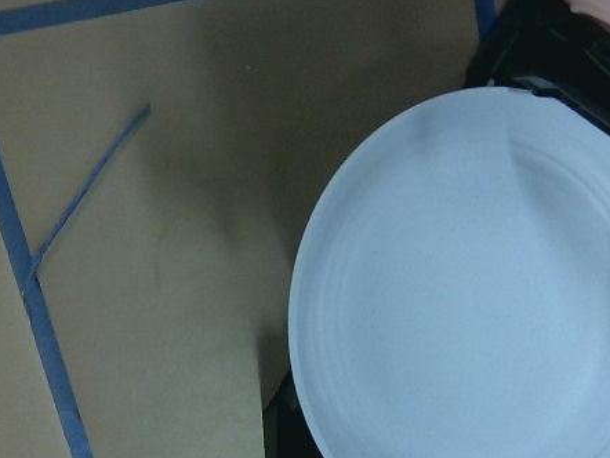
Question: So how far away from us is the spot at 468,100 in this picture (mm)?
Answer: About 269 mm.

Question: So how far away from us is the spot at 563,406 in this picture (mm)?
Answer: About 301 mm.

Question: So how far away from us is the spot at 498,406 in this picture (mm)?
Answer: About 298 mm.

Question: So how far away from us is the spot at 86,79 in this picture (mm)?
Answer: About 296 mm.

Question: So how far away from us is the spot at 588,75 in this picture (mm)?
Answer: About 271 mm.

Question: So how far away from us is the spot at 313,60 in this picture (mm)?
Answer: About 303 mm.

